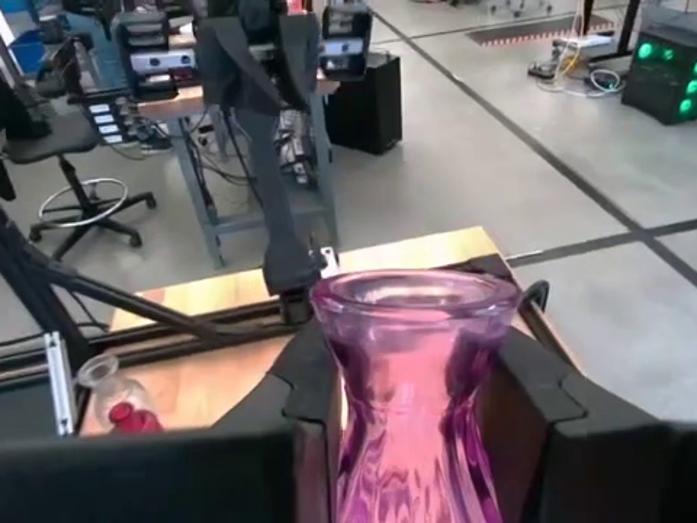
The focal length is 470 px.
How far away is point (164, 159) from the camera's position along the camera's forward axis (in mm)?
3089

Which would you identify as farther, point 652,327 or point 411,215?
point 411,215

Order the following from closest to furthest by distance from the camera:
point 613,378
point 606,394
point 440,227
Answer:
point 606,394, point 613,378, point 440,227

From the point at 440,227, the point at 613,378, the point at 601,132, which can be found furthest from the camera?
the point at 601,132

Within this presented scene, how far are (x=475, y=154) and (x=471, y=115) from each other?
565mm

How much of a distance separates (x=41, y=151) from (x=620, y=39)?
12.967ft

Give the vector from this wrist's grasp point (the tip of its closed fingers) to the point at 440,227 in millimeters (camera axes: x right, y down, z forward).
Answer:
(454, -191, 2267)

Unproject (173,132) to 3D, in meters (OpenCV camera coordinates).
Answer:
(-0.661, -0.486, 1.776)

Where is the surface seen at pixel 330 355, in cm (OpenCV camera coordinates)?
(-0.3, 1.7, 8.5)

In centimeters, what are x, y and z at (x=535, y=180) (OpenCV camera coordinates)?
(104.6, -45.3, 262.3)

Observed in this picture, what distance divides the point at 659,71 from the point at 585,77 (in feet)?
2.231

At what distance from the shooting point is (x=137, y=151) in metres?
3.208

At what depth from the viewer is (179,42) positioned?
1.056ft

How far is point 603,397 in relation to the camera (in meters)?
0.068

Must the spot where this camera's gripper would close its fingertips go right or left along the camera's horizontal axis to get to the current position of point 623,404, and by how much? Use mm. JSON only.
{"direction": "right", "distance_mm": 28}

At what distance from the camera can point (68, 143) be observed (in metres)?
2.119

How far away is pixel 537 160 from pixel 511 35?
7.829ft

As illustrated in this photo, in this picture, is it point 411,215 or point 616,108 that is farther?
point 616,108

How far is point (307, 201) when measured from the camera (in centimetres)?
237.5

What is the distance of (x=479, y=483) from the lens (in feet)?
0.297

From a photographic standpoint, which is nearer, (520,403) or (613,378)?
(520,403)

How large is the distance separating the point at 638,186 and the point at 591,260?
726mm

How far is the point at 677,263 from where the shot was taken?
6.688ft

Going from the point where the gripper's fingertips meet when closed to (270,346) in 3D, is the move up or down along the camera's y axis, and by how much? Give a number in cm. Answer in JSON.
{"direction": "down", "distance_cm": 12.4}

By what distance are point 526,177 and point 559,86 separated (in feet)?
4.496

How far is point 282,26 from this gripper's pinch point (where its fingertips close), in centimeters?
28.9

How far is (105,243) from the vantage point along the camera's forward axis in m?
2.414
